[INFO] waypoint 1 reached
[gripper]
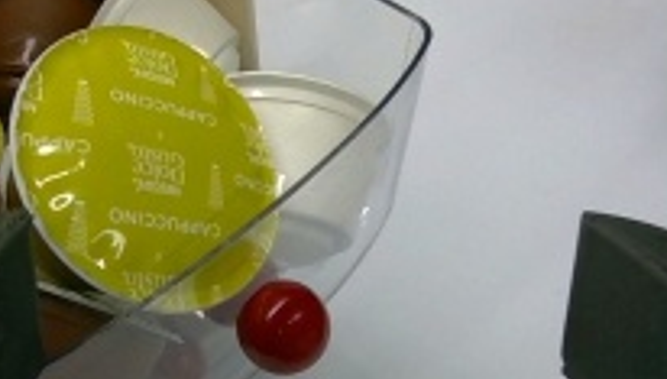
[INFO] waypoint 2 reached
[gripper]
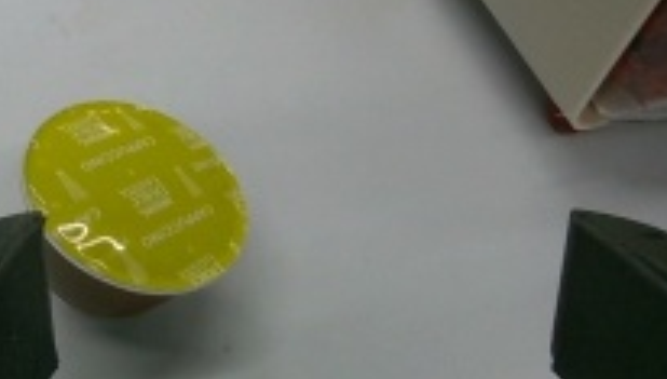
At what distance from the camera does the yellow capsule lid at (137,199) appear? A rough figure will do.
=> It's about 15 cm away.
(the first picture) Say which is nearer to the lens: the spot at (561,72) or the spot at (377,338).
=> The spot at (377,338) is the nearer one.
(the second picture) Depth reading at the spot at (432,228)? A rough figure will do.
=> Somewhere near 20 cm.
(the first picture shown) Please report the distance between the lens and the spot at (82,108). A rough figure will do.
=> Estimated at 13 cm.
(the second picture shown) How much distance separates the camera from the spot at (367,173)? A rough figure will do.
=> Around 21 cm.
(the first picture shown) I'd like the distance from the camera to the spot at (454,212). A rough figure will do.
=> Looks like 32 cm.
